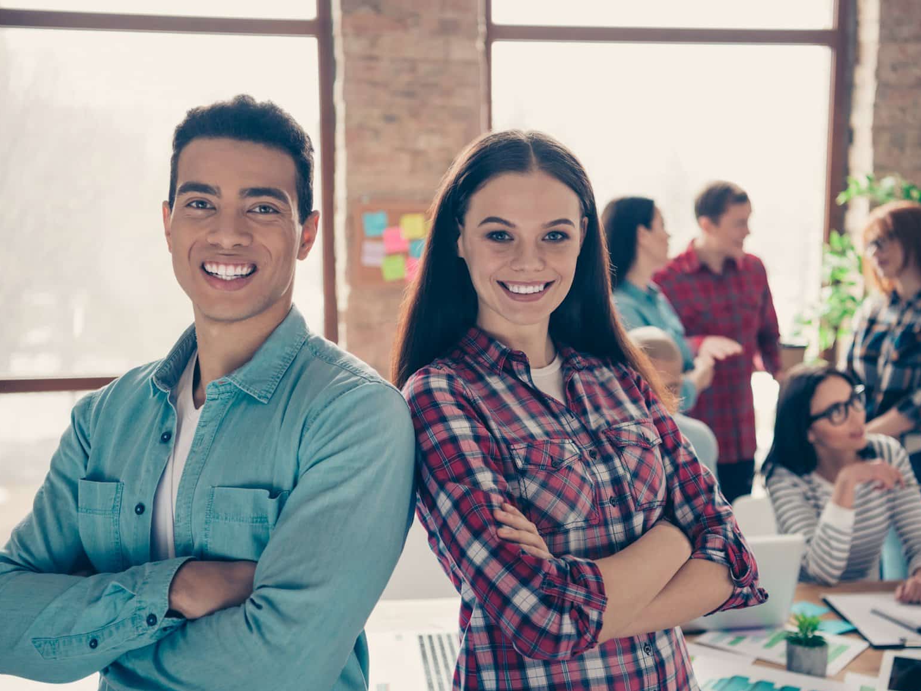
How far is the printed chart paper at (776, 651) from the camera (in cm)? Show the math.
Opposite edges: (697, 637), (856, 657)
Physical span ≈ 33.9 cm
Apparent span = √((856 − 697)² + (657 − 637)²) = 160 px
Focal length ≈ 910 px
Depth = focal length × physical span ÷ apparent span = 910 × 33.9 ÷ 160 = 192.8 cm
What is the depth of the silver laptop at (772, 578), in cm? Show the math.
Opposite edges: (684, 631), (802, 537)
Physical span ≈ 32.2 cm
Apparent span = √((802 − 684)² + (631 − 537)²) = 151 px
Depth = focal length × physical span ÷ apparent span = 910 × 32.2 ÷ 151 = 194.1 cm
